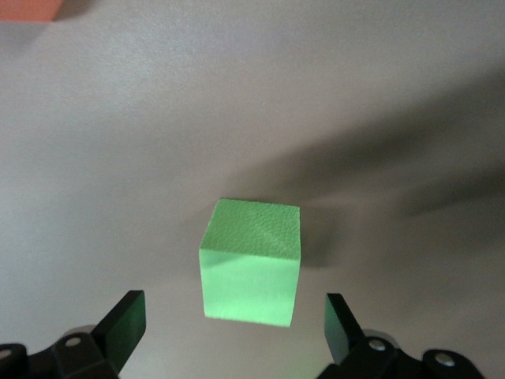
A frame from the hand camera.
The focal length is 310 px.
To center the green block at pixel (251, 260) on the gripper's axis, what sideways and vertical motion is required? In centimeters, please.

right 0.8cm / up 2.0cm

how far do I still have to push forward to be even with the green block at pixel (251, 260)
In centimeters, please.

2.1cm

